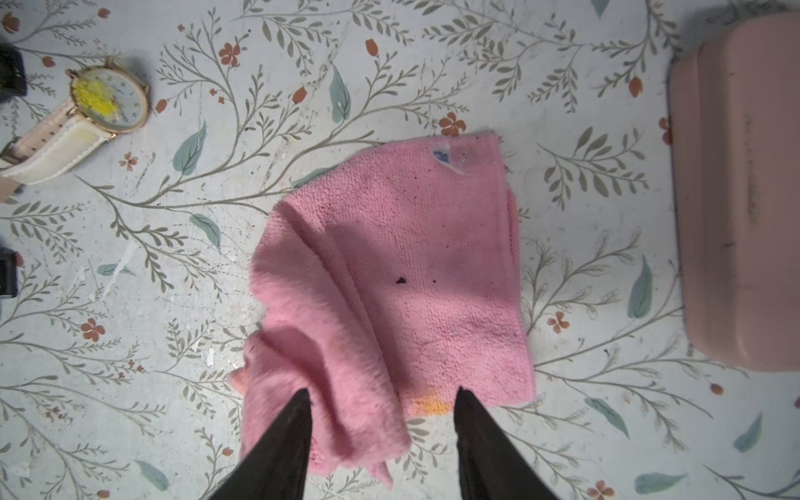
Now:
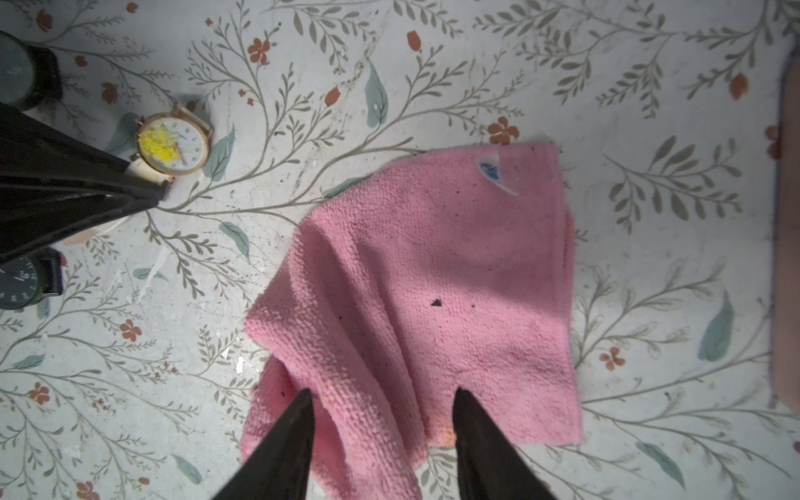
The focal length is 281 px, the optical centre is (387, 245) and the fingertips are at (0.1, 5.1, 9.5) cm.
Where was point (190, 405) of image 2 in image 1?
[157, 404]
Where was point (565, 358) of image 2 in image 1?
[517, 322]
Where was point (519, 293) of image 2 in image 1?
[473, 266]
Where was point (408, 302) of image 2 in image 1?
[375, 281]
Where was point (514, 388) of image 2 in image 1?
[474, 353]
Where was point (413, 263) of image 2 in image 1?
[378, 244]
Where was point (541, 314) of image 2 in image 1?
[493, 284]
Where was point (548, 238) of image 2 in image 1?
[495, 214]
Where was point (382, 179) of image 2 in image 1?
[347, 167]
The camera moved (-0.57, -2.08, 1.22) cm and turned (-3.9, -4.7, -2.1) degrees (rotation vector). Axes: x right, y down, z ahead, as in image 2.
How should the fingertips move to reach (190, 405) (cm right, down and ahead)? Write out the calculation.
Match in image 1: (157, 404)
Lens distortion: small
With the camera's turn undone = (157, 404) rotated by (3.9, 4.7, 2.1) degrees = (195, 364)
Shift in y = 364 - 405 = -41 px
Pixels from centre = 364 - 245 = 119 px
Depth = (focal length · move down - pixels from centre · move ahead) / shift = (281 · (-2.08) - 119 · 1.22) / (-41) = (-584.48 - 145.18) / (-41) = -729.66 / (-41) = 17.8 cm
Right of the camera ≈ -12.5 cm
Down from the camera ≈ 9.5 cm
Offset = (right, down, depth) - fingertips = (-12.5, 9.5, 17.8) - (0.1, 5.1, 9.5) = (-12.6, 4.4, 8.3) cm
Is that point where the fingertips would close? no
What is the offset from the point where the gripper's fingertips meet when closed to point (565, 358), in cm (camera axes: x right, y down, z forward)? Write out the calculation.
Match in image 1: (517, 322)
Lens distortion: small
With the camera's turn undone = (517, 322) rotated by (3.9, 4.7, 2.1) degrees = (541, 310)
Shift in y = 310 - 358 = -48 px
Pixels from centre = 310 - 245 = 65 px
Depth = (focal length · move down - pixels from centre · move ahead) / shift = (281 · (-2.08) - 65 · 1.22) / (-48) = (-584.48 - 79.3) / (-48) = -663.78 / (-48) = 13.8 cm
Right of the camera ≈ 8.8 cm
Down from the camera ≈ 5.2 cm
Offset = (right, down, depth) - fingertips = (8.8, 5.2, 13.8) - (0.1, 5.1, 9.5) = (8.7, 0.1, 4.3) cm
Is that point where the fingertips would close? no
